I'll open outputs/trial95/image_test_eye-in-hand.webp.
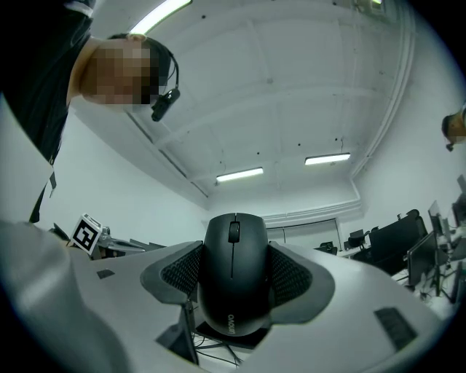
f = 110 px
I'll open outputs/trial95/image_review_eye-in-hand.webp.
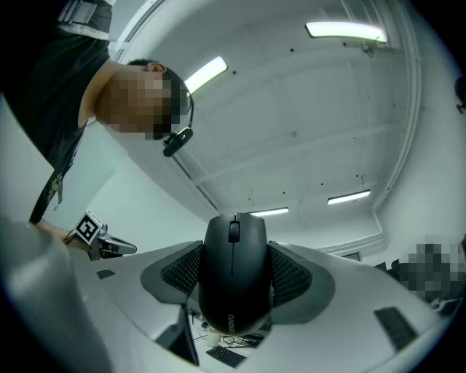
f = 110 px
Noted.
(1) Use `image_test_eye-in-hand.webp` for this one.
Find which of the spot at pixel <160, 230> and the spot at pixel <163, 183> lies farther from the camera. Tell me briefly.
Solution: the spot at pixel <163, 183>
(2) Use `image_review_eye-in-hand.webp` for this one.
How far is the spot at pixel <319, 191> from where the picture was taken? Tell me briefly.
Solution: That's 2.75 meters.
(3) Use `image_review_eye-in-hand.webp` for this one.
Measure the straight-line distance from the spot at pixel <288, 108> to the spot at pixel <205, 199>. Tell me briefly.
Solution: Approximately 3.31 meters.
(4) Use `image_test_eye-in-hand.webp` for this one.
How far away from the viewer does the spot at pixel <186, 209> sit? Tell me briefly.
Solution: The camera is 3.18 meters from the spot at pixel <186, 209>.
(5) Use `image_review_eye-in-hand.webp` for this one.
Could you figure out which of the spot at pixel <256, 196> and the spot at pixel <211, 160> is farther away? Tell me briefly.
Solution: The spot at pixel <256, 196> is more distant.
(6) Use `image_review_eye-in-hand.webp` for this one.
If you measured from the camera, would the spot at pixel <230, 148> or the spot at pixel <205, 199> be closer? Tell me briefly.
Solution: Should be the spot at pixel <230, 148>.
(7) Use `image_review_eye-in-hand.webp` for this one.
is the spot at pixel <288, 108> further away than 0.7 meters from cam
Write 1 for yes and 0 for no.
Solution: 1
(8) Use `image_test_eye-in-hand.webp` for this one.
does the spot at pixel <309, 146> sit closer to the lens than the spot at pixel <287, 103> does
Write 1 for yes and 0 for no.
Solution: 0
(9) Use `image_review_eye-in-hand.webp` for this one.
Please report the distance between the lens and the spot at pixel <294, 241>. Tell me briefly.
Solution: 3.22 meters.
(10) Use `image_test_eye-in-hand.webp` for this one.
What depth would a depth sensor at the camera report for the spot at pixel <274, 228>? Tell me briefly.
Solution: 3.59 meters, roughly.
